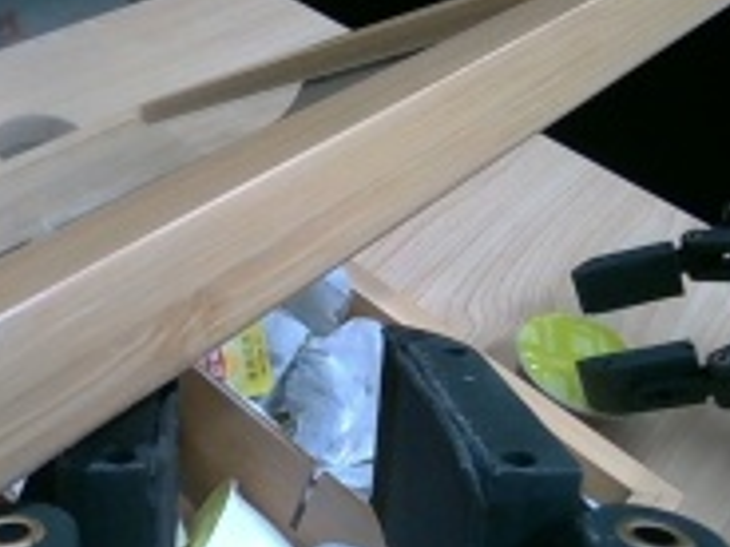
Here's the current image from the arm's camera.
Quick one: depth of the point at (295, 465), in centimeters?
25
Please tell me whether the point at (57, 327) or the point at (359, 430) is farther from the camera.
point at (359, 430)
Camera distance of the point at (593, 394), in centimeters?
33
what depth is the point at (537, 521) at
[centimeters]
8
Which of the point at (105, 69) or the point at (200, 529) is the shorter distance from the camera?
point at (200, 529)
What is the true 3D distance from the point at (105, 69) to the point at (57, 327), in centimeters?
46
